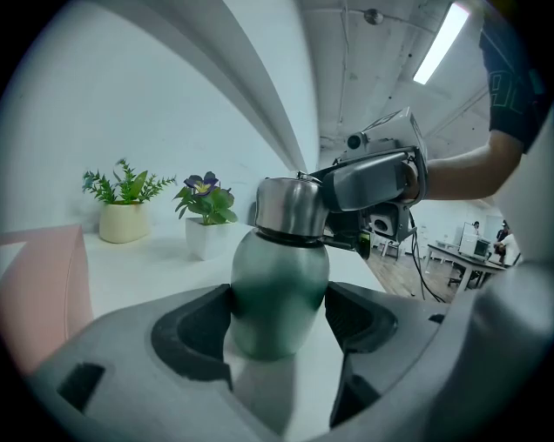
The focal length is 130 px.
Q: From where this photo was taken, how far away is the travel cup located at [279, 287]? Reply in plain English.
A: Approximately 6.2 centimetres.
Q: How far is the spot at [217, 248] from me, looking through this camera? Reply in plain English.
A: Maybe 23.2 centimetres.
Q: Say whether the spot at [279, 117] sits closer to the lens than the spot at [226, 316] does. Reply YES or NO.
A: NO.
Q: camera to the spot at [375, 133] distance pls
Reply in plain English.
A: Around 11.5 centimetres.
Q: Please compute the straight-line distance between the spot at [375, 133] and the travel cup located at [279, 287]. Reply in plain English.
A: 18.4 centimetres
Q: How far back from the lens is the spot at [270, 110]? Reply in plain English.
A: Somewhere near 71.1 centimetres.
Q: What's the distance to the spot at [265, 174] from the camera position? Reply in plain English.
A: Its depth is about 102.2 centimetres.
